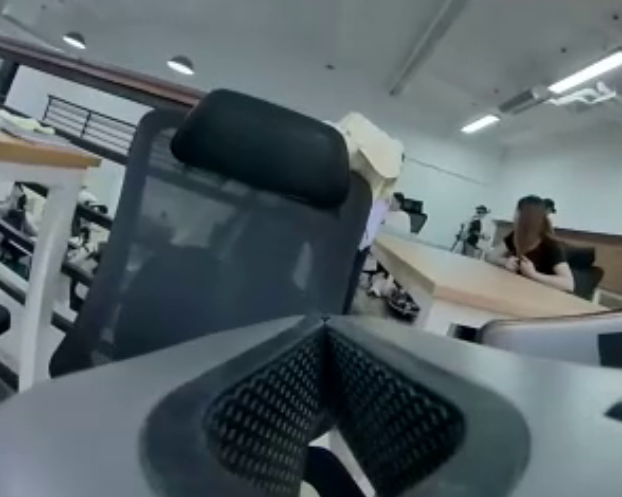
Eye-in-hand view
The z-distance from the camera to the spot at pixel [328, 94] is 5530 mm.
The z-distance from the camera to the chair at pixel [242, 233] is 593 mm.
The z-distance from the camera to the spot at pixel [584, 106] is 2914 mm.
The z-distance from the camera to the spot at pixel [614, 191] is 3299 mm.
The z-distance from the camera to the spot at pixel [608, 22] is 1911 mm.
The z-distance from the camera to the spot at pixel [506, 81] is 3779 mm.
